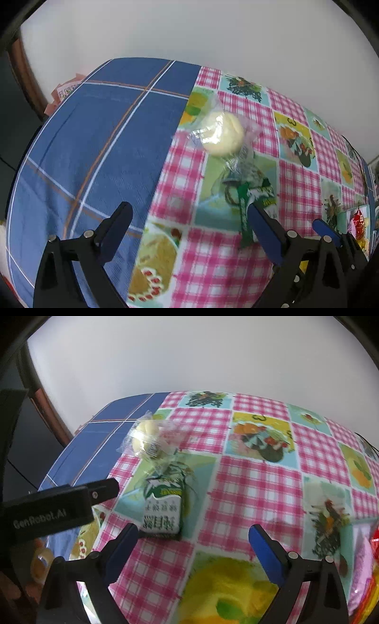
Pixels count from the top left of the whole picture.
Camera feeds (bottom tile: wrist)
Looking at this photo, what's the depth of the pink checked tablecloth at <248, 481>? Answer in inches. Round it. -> 7 inches.
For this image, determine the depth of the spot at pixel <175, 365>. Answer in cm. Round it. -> 29 centimetres.
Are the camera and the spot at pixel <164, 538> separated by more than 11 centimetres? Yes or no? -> Yes.
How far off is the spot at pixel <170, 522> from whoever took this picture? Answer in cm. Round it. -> 14 centimetres.
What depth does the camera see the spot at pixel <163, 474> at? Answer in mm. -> 200 millimetres.
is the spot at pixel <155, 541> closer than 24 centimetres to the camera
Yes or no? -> Yes.
